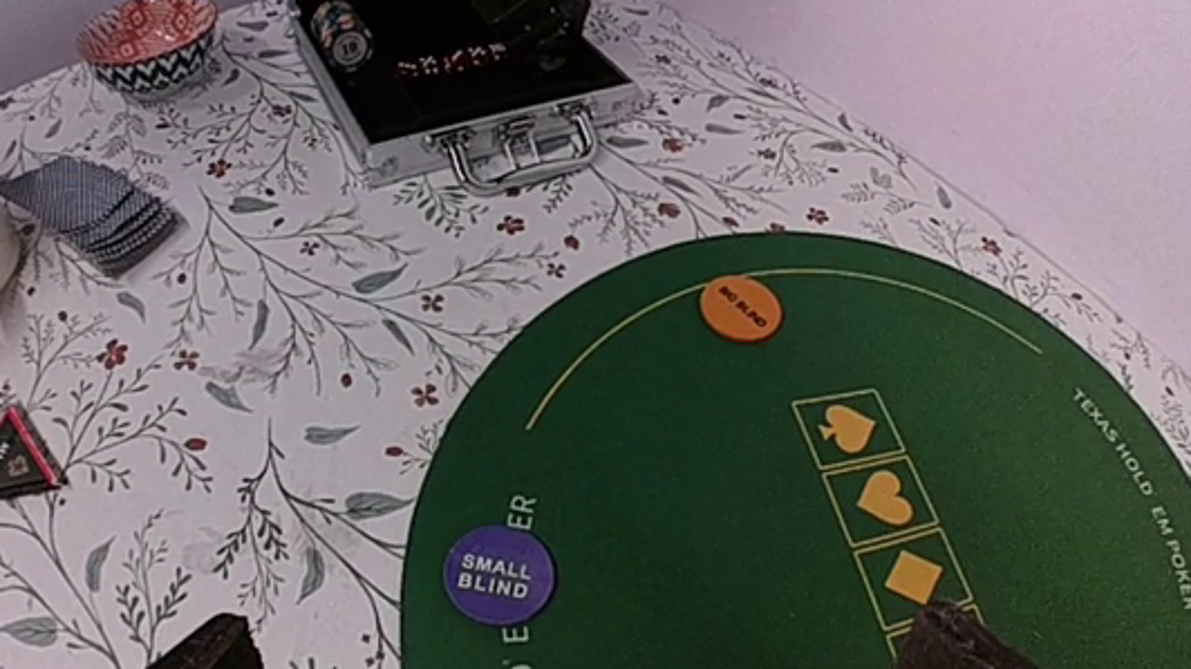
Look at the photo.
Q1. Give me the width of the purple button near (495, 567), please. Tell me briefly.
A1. For the purple button near (495, 567), the width is 4.6 cm.

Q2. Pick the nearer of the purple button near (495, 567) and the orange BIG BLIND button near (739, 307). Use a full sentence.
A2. Between the orange BIG BLIND button near (739, 307) and the purple button near (495, 567), the nearer to the camera turns out to be the purple button.

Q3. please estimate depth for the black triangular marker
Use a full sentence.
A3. The camera sees the black triangular marker at a depth of 30.1 cm.

